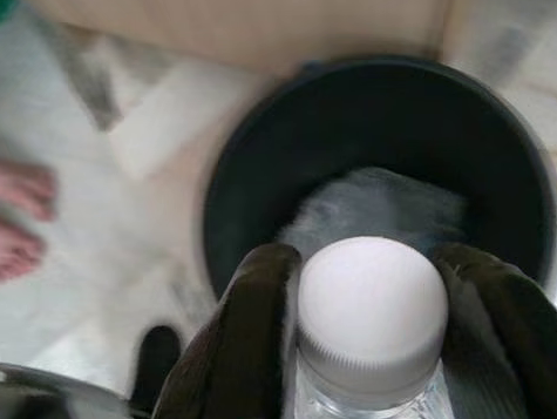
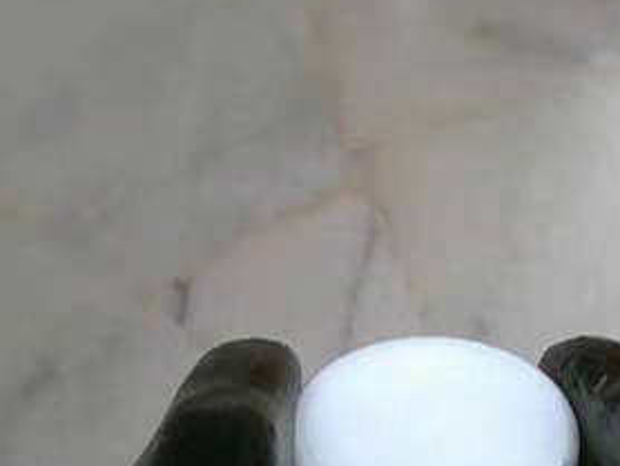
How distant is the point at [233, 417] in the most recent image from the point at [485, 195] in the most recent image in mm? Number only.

648

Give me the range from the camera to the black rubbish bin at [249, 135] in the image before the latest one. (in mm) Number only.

437

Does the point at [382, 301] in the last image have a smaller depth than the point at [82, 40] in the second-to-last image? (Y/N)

Y

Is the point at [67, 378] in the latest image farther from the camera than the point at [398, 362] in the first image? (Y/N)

Y

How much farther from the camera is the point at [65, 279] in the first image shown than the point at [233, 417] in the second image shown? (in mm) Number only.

668

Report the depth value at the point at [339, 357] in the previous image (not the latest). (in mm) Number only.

80

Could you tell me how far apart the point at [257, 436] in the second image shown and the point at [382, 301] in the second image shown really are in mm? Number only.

620

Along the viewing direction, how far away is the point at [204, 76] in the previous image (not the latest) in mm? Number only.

780

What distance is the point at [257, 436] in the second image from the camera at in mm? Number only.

71

